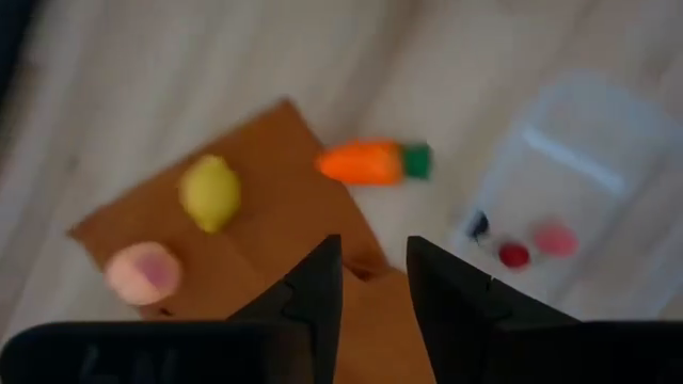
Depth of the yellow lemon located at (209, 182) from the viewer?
Roughly 26.6 centimeters
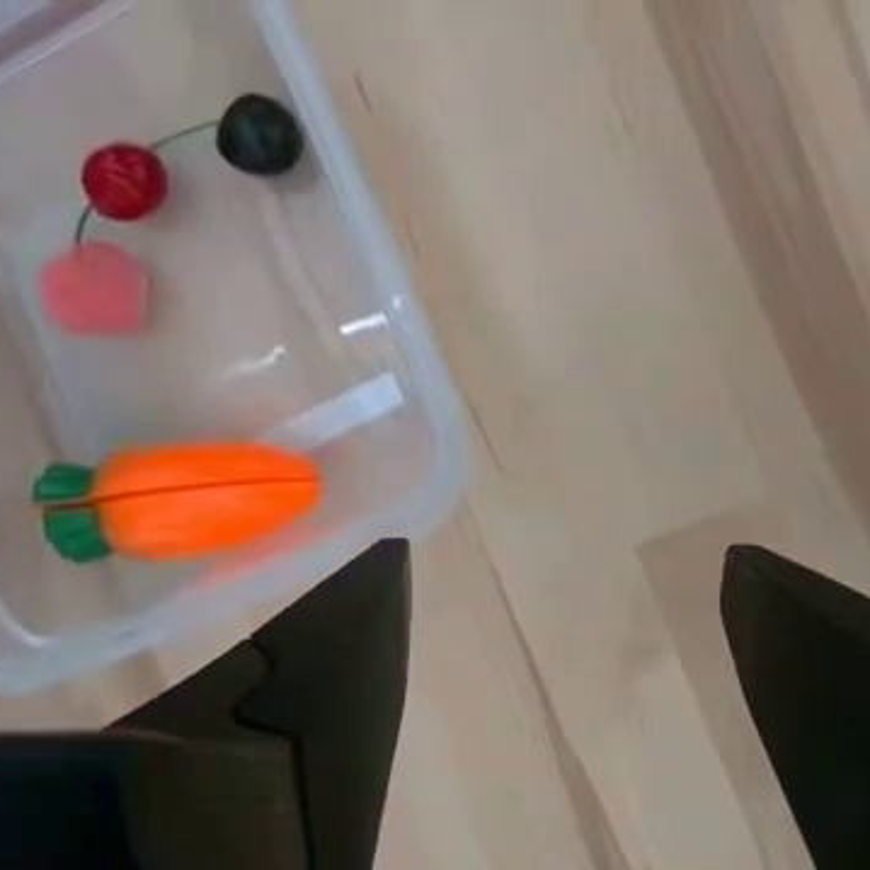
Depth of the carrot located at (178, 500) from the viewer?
Roughly 24.0 centimeters
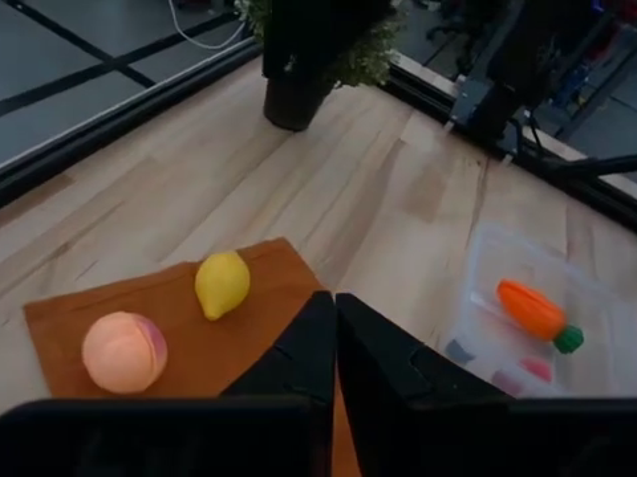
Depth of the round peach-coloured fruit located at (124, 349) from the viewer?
Roughly 26.9 centimeters
